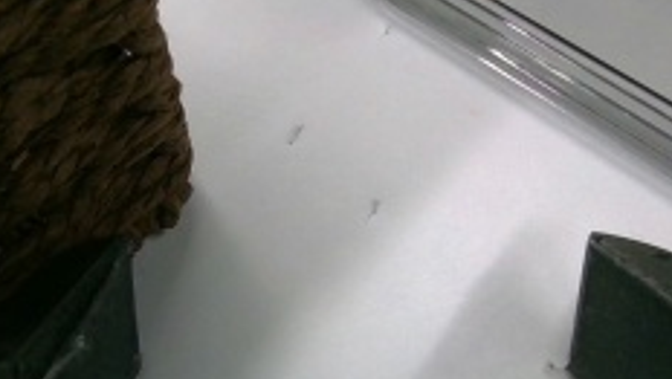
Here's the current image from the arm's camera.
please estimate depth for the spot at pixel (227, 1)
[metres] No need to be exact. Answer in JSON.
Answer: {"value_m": 0.14}
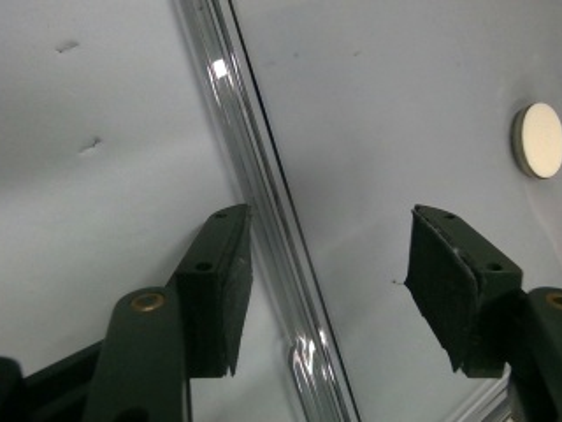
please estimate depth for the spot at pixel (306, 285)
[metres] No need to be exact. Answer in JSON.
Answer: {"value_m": 0.12}
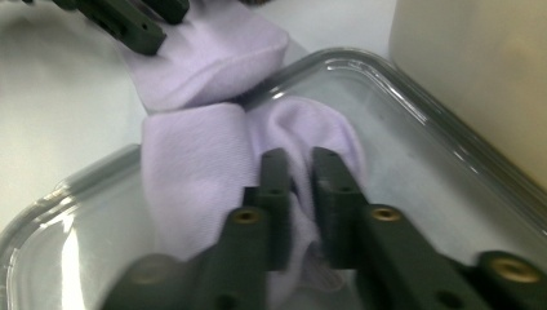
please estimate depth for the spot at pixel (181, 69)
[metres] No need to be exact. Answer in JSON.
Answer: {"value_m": 0.15}
